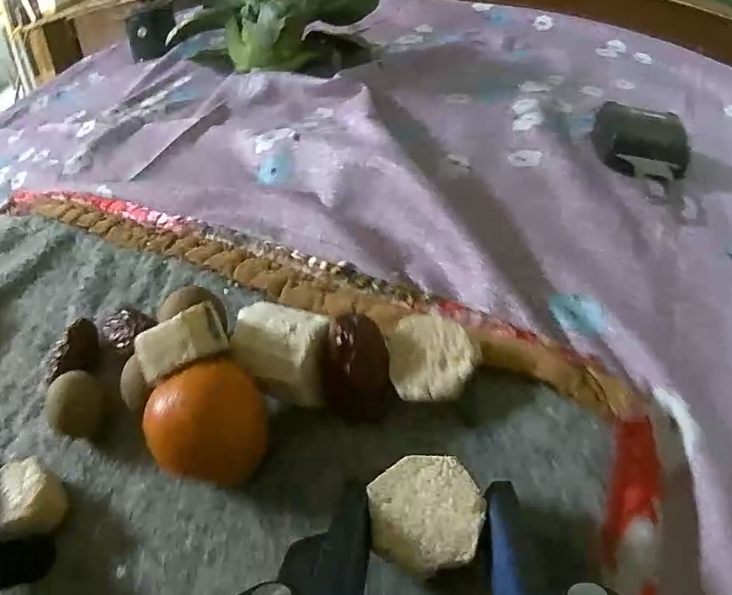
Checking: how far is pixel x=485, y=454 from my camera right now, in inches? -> 5.3
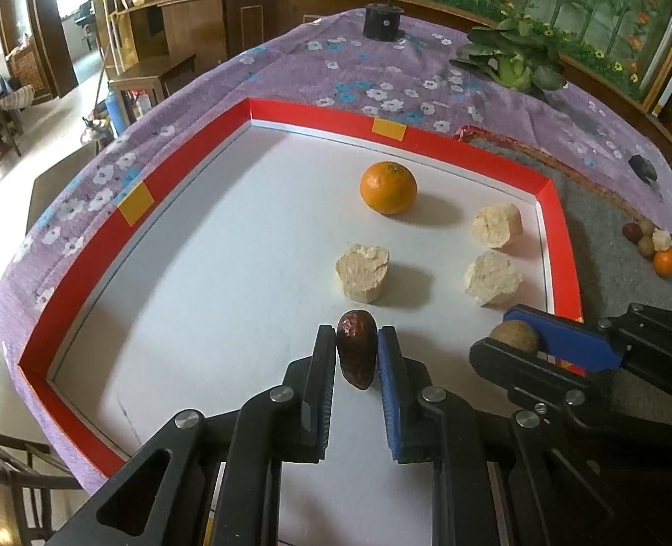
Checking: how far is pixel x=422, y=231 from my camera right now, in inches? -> 7.1
